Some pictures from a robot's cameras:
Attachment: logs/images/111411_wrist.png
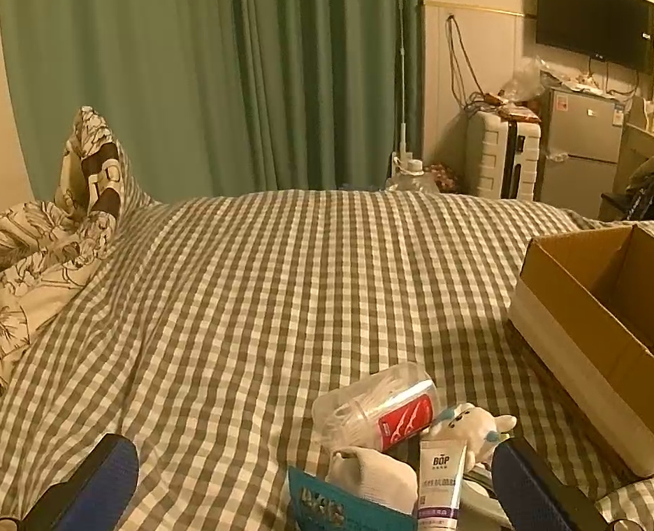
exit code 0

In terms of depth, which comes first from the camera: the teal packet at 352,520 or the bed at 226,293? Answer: teal packet
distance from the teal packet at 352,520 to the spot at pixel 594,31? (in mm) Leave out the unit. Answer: 2378
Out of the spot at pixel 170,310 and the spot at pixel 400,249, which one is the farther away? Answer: spot at pixel 400,249
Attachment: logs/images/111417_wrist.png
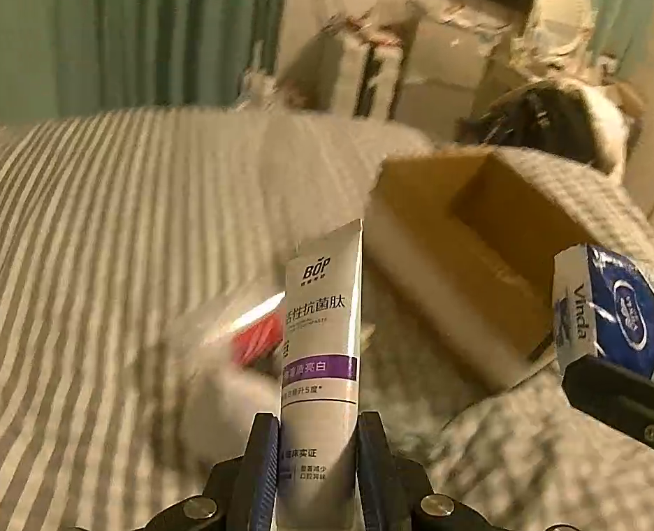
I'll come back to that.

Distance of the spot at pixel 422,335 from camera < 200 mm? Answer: No
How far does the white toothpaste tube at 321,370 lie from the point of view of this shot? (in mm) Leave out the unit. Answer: 111
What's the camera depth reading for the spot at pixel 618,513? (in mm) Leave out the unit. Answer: 180
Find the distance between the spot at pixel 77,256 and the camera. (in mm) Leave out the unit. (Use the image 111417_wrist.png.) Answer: 370
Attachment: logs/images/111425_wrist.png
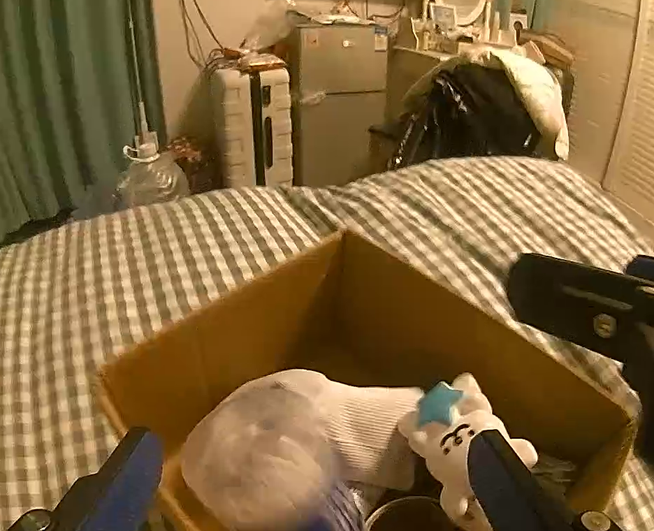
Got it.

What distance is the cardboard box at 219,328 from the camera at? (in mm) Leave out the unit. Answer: 232
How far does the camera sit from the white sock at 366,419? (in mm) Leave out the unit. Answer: 229
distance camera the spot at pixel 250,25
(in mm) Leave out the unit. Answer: 1723
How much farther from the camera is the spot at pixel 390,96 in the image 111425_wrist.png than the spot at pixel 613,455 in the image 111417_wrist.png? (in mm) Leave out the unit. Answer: 1615
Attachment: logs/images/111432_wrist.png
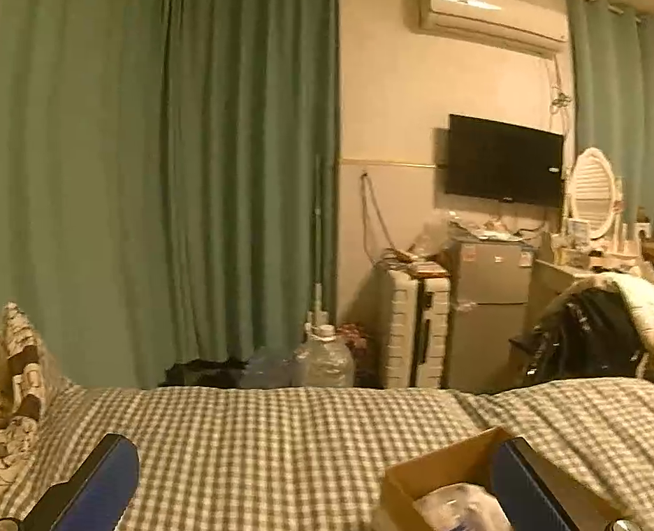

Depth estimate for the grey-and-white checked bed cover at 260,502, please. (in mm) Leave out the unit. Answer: 474
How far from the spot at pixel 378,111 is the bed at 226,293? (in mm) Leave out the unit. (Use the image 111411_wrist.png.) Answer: 1909
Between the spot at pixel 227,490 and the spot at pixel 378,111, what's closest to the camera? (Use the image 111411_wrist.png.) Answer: spot at pixel 227,490
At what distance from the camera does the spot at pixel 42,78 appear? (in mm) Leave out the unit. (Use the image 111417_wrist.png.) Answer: 1150
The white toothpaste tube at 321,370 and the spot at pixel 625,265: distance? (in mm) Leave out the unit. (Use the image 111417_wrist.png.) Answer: 117
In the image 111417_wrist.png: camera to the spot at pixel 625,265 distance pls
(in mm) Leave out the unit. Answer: 130
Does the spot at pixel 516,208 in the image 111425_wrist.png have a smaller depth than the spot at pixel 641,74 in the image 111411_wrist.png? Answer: Yes
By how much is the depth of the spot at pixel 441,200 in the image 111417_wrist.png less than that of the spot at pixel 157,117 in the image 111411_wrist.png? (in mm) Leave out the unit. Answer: 750
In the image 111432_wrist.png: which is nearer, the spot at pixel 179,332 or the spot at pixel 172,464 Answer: spot at pixel 172,464
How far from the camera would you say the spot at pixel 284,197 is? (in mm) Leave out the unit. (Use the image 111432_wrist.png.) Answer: 2262
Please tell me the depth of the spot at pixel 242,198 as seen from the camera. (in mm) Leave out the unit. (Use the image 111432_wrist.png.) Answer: 2213
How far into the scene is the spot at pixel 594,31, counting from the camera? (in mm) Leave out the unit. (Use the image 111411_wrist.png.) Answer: 1634
